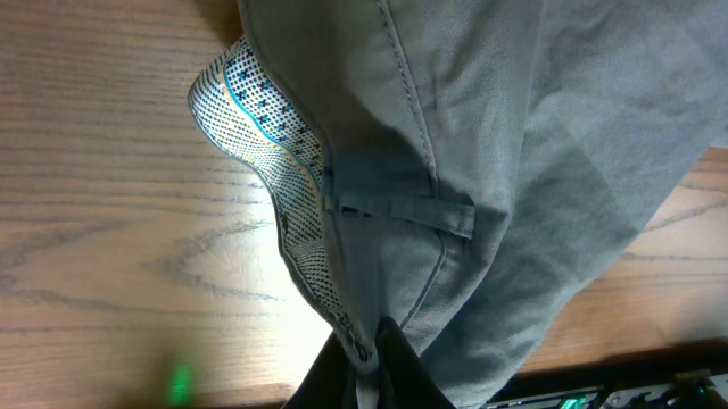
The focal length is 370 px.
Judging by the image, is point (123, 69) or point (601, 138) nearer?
point (123, 69)

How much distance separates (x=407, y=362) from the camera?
6.9 centimetres

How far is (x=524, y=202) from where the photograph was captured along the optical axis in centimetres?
23.1

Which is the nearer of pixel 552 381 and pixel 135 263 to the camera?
pixel 135 263

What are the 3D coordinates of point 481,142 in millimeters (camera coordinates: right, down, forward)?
(61, -33, 197)

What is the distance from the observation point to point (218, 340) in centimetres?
25.1

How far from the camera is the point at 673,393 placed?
0.380 meters

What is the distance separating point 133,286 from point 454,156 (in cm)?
19.7

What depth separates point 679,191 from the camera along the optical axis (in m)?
0.254

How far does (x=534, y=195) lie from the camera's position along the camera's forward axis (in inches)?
9.07

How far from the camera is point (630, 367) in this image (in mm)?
384

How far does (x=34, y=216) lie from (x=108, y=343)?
100 millimetres

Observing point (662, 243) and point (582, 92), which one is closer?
point (582, 92)

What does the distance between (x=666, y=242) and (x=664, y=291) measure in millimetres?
70

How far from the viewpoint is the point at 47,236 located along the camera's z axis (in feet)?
0.606

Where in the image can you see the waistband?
(341, 210)

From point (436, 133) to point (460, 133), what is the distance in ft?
0.042

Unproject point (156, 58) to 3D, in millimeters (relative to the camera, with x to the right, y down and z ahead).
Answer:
(-86, -60, 150)
